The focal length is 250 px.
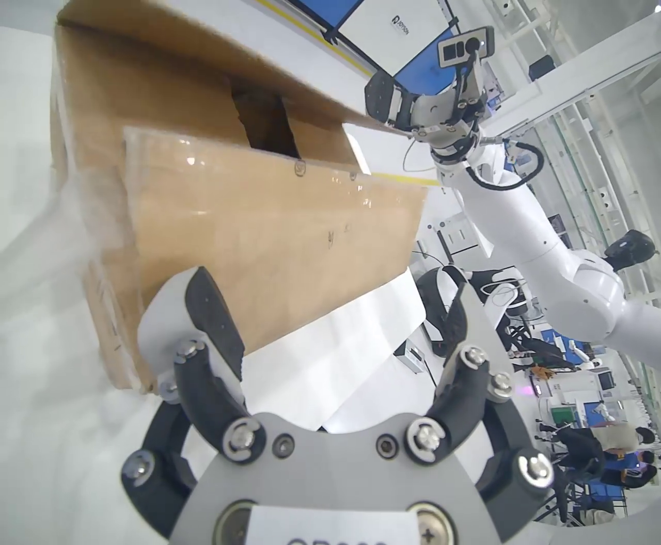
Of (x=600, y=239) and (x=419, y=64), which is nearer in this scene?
(x=419, y=64)

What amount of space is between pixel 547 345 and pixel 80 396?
10.178 feet

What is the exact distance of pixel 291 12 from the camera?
2.01 meters

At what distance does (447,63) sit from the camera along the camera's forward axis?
316 mm

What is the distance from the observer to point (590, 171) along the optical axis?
5.30 m

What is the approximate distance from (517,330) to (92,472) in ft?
9.27

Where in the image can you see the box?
(258, 222)

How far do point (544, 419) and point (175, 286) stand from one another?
602.6cm

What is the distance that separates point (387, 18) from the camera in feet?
7.91

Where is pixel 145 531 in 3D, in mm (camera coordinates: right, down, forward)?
(-174, 236, 199)

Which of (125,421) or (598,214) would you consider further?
(598,214)

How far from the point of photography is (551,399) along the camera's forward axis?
15.077ft

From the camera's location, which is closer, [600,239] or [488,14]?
[488,14]

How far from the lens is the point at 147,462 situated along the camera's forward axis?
2.56 inches

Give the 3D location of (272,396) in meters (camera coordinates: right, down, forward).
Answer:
(-0.088, 0.170, 0.337)

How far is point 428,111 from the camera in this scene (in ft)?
1.00

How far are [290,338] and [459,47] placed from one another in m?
0.47

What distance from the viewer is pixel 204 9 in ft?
4.33
